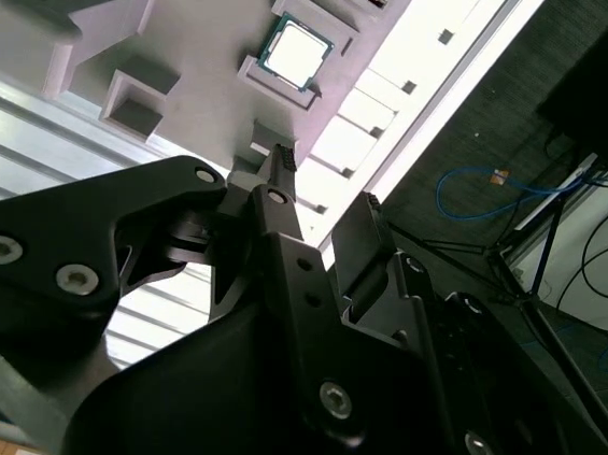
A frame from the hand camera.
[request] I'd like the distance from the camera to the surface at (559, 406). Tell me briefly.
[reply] About 95 millimeters.
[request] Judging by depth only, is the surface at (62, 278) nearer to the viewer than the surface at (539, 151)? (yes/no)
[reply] Yes
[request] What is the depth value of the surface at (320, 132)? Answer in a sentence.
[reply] It's about 319 millimeters away.
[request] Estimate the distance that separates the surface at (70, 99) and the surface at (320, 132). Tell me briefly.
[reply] Close to 187 millimeters.
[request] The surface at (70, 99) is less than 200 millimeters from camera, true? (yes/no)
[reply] No
